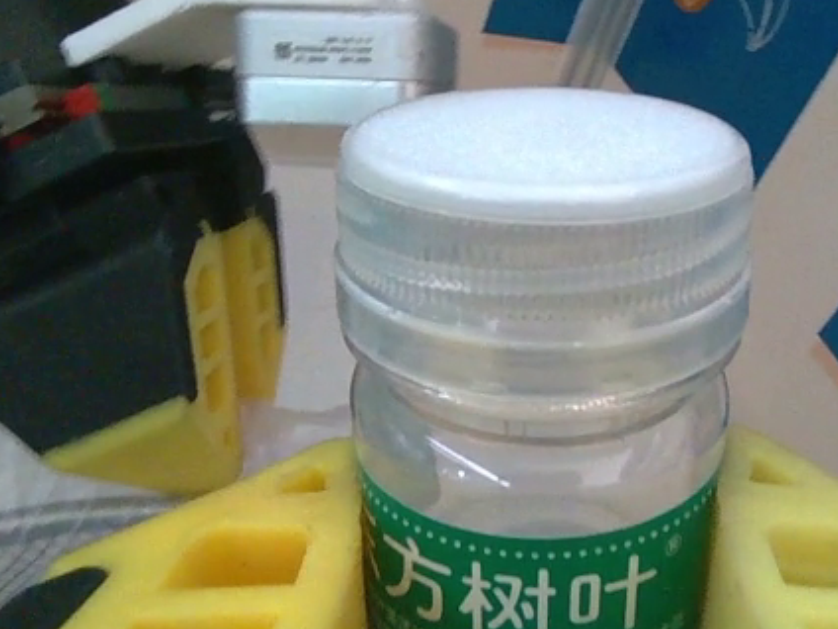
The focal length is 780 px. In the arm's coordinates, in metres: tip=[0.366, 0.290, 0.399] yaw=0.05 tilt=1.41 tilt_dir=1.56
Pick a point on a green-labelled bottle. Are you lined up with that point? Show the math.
Green-labelled bottle: at (544, 327)
Where the gripper would land if lowered straight down: (535, 485)
Error right in the picture: about -0.013 m
Error up in the picture: about -0.012 m, ignoring height (the point only appears above the landing spot because of the viewpoint)
Picture right, in the arm's axes = (cos(yaw), sin(yaw)) = (cos(0.05), sin(0.05)) = (0.999, 0.050)
Picture up, in the arm's axes = (-sin(yaw), cos(yaw)) = (-0.050, 0.999)
Move = error right * picture right + error up * picture up = -0.013 * (0.999, 0.050) + (-0.012) * (-0.050, 0.999) = (-0.012, -0.013) m
Target = tip + move = (0.366, 0.290) + (-0.012, -0.013) = (0.354, 0.277) m
Length of the move = sqrt((-0.012)^2 + (-0.013)^2) = 0.018 m
Lined up (within 0.02 m)? 0.018 < 0.02, so yes
